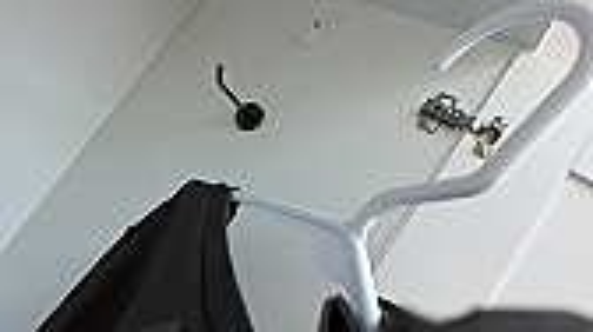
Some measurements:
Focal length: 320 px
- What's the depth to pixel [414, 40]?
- 16.5 inches
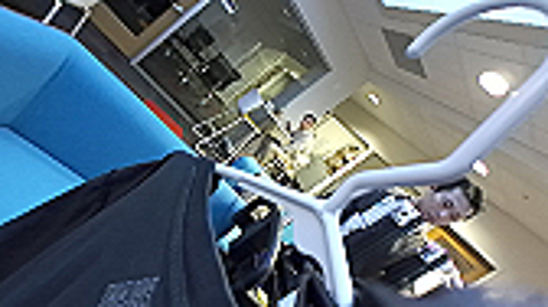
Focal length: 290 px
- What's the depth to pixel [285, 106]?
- 164.8 inches
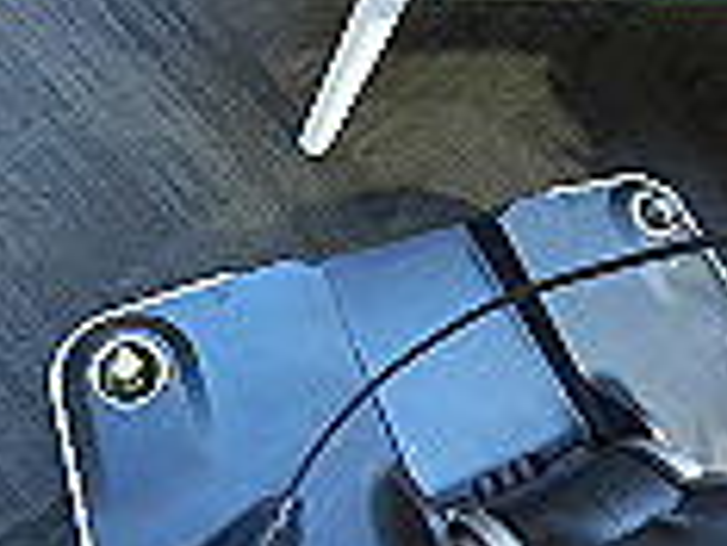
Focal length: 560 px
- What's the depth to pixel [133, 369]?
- 17.0 inches
